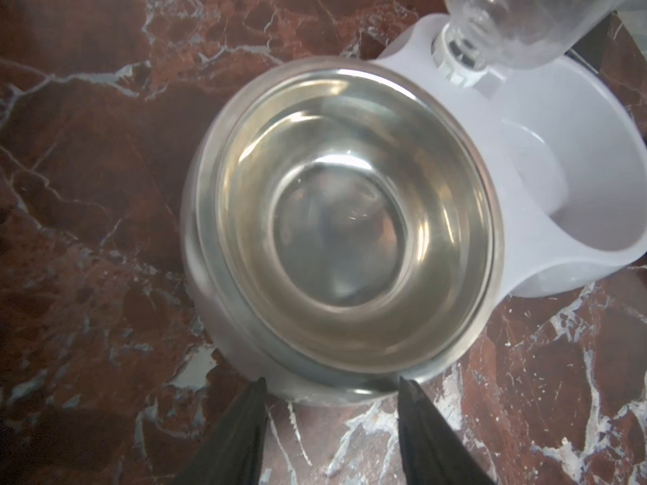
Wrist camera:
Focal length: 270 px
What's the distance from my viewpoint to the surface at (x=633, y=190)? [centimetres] 16.2 cm or so.
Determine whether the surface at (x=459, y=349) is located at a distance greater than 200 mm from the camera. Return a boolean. false
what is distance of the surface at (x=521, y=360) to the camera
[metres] It's 0.175 m away.
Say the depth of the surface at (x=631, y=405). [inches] 7.5 in from the camera.
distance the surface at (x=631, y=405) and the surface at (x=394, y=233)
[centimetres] That's roughly 21.9 cm.
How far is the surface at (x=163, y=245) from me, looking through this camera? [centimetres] I'd estimate 13.6 cm.
